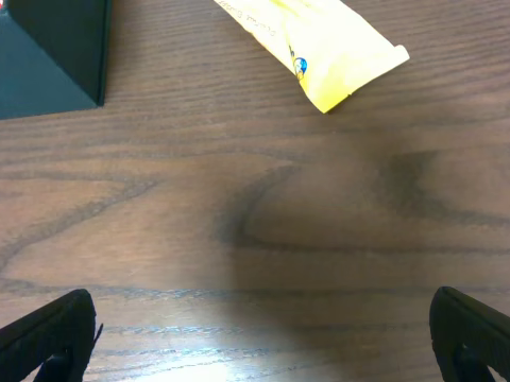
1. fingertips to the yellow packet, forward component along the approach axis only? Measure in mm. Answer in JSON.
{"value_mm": 133}
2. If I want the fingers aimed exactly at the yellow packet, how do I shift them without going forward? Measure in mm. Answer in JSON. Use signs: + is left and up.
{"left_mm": -37, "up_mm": 66}
